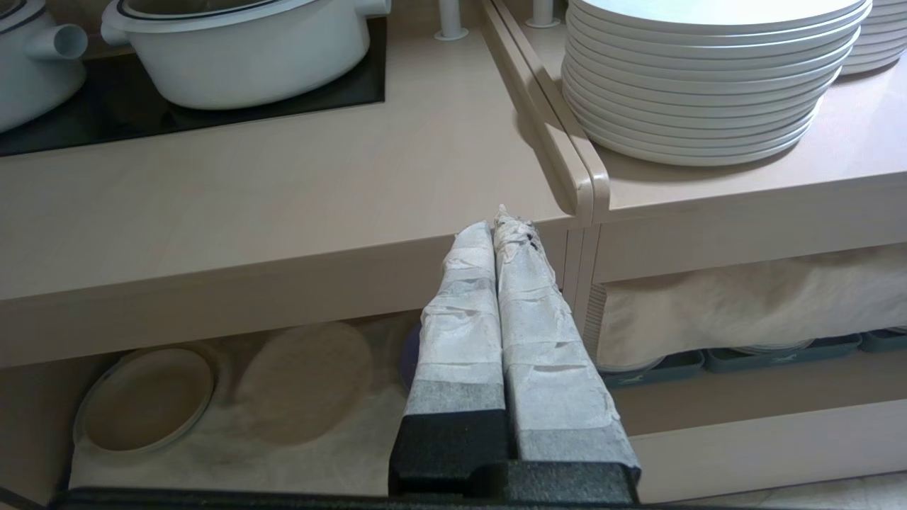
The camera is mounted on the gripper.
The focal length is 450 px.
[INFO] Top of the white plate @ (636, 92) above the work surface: 7 cm
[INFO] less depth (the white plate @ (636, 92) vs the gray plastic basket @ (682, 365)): the white plate
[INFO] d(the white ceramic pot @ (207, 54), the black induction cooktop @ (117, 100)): 23 cm
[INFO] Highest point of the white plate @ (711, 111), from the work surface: 6 cm
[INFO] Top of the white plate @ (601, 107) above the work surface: 5 cm
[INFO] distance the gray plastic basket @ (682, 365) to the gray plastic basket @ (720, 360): 6 cm
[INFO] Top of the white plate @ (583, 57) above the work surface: 9 cm
